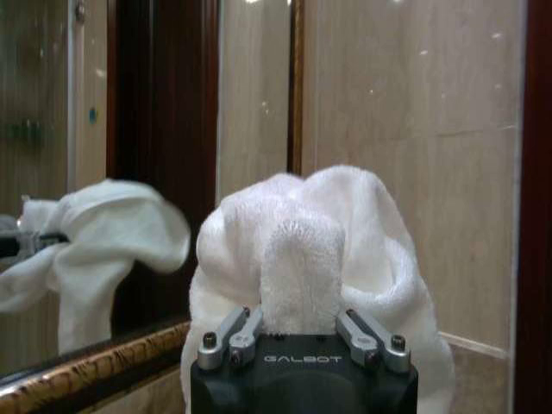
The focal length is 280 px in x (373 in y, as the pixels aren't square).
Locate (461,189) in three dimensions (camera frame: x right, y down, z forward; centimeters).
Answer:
(33.9, -2.9, 51.4)

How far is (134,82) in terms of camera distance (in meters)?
1.260

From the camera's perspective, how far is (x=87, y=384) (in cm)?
28.4

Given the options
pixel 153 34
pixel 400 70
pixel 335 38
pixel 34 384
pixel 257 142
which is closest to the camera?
pixel 34 384

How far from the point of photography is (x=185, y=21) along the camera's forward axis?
1.090 meters

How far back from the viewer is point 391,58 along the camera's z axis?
1.952ft

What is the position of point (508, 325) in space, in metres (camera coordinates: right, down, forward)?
(0.388, 0.146, 0.468)

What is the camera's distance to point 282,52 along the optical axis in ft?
2.519

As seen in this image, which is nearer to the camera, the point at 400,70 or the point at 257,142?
the point at 400,70

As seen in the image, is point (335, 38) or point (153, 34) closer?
point (335, 38)

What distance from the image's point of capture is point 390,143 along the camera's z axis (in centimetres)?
59.2

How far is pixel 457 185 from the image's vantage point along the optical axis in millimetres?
518

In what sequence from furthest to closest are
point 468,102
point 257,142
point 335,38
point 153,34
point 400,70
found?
point 153,34
point 257,142
point 335,38
point 400,70
point 468,102

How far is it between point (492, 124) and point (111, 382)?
641 millimetres

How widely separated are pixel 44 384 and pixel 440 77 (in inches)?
26.65

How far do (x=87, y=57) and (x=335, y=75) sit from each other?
1.375 m

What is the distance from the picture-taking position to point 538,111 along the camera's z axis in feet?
1.417

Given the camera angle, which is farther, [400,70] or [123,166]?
[123,166]

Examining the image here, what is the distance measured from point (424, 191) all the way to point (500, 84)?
18.0cm

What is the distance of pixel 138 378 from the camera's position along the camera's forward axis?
0.330 metres

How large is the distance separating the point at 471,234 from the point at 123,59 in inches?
54.44

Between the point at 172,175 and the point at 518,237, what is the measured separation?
3.386 ft

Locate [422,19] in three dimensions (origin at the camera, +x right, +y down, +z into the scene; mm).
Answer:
(290, -289, 560)
